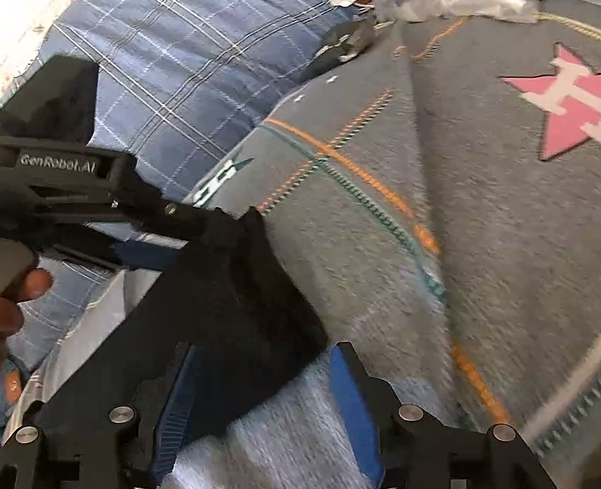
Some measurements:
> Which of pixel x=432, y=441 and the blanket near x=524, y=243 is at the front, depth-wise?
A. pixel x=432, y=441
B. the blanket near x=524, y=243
A.
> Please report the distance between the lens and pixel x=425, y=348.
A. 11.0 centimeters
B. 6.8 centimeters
A.
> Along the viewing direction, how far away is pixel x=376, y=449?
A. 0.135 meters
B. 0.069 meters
B.
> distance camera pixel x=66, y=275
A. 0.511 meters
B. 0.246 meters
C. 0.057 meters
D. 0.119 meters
A.
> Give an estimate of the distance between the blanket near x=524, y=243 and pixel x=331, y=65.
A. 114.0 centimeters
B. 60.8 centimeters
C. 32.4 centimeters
C.
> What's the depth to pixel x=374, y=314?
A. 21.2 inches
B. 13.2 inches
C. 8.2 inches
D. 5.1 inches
D.
